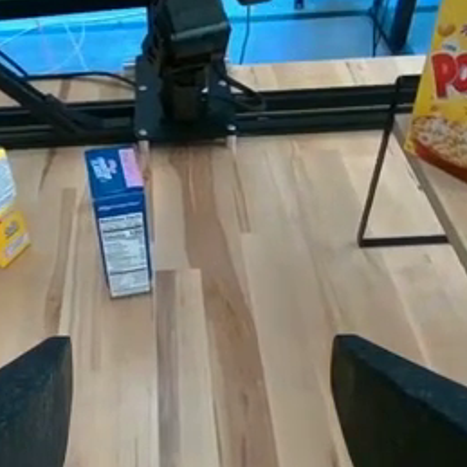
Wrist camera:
Query: How wide does the blue cereal box at (112, 161) measure?
Result: 4.0 centimetres
Query: How long is the blue cereal box at (112, 161) please?
Result: 13.4 centimetres
Query: how far away is the blue cereal box at (112, 161) from the camera in this shot
Result: 49.9 centimetres
